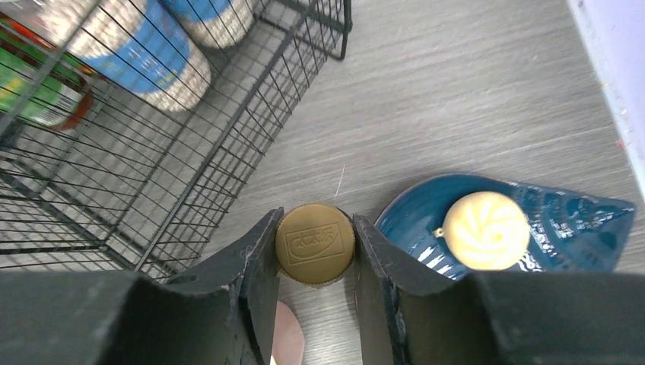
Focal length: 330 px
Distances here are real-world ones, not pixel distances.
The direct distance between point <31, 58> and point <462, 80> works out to 0.330 meters.
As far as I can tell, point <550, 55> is 0.291 meters from the camera.
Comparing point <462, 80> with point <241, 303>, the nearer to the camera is point <241, 303>.
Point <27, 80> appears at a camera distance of 0.220 meters.
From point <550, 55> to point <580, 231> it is 0.158 meters.
